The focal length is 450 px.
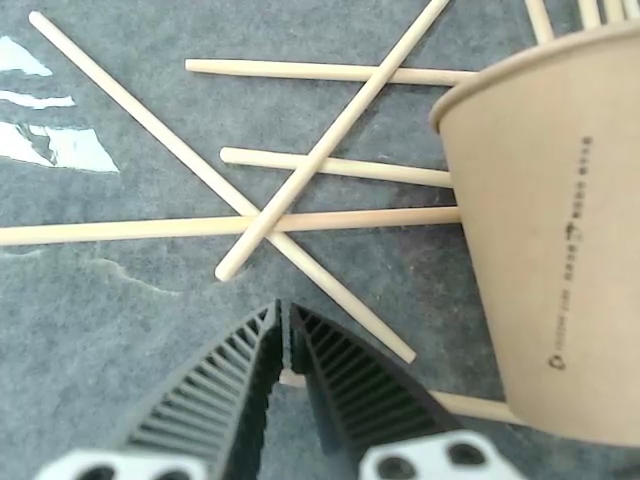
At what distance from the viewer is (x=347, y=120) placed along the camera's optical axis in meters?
0.168

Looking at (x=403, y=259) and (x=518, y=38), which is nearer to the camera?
(x=403, y=259)

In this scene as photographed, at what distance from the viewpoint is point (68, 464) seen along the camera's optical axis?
0.067m

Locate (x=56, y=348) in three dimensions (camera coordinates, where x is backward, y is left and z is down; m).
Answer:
(-0.150, 0.087, 0.036)

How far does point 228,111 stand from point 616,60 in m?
0.129

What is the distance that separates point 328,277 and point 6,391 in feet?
0.364

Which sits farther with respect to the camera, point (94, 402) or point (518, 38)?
point (518, 38)

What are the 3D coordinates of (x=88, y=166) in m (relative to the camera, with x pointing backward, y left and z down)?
(-0.167, 0.085, -0.027)

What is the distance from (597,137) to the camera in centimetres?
8.5

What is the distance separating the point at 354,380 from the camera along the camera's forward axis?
3.64 inches

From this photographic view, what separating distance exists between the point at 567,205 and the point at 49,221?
0.532 feet

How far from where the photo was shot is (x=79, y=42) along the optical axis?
7.15 inches

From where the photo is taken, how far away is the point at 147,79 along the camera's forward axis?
6.97 inches

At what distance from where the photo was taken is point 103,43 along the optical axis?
0.596ft

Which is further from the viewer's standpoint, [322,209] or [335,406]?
[322,209]

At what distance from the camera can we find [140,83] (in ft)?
0.579

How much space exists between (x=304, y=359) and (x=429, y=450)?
0.143ft

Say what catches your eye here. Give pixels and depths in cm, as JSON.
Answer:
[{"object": "cup", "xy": [551, 231], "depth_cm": 9.5}]
